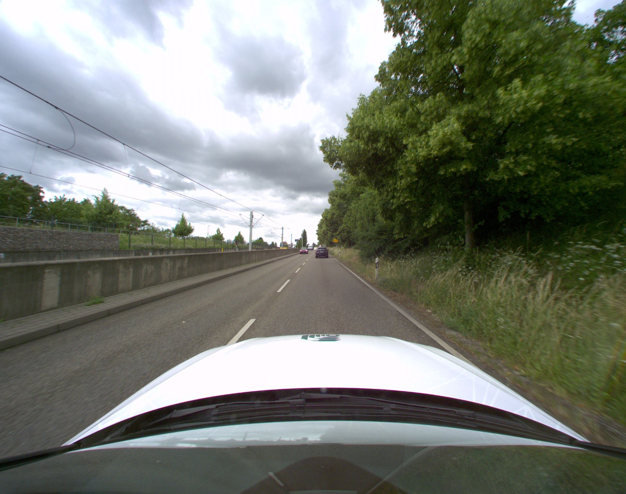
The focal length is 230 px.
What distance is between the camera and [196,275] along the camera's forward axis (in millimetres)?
11116

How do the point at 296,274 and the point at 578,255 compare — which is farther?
the point at 296,274

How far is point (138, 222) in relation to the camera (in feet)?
180

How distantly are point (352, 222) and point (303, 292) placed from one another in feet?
41.3

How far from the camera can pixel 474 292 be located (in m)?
4.96

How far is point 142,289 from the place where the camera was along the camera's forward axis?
764 cm

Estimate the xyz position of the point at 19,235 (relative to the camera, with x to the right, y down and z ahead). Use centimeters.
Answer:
(-1517, -51, 1194)

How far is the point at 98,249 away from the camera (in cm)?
1612

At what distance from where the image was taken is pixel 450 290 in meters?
6.36

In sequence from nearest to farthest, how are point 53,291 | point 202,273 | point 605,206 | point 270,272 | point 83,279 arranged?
point 53,291 < point 83,279 < point 605,206 < point 202,273 < point 270,272

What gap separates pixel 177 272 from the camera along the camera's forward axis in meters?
9.63

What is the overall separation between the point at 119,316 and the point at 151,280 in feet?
10.1

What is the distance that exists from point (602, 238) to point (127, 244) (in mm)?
26367

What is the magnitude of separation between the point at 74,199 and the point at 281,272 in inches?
2080

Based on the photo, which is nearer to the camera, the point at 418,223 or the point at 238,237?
the point at 418,223

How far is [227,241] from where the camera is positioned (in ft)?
127

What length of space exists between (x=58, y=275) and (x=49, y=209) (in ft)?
190

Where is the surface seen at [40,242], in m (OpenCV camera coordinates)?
(-15.09, -0.20, 12.76)

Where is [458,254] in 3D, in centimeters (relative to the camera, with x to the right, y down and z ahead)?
(422, 27, 698)

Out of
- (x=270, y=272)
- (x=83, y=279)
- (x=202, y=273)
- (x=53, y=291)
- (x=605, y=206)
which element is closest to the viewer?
(x=53, y=291)

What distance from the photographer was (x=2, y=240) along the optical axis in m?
11.3

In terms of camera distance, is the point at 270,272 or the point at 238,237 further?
the point at 238,237

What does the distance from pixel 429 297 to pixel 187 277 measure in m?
9.64
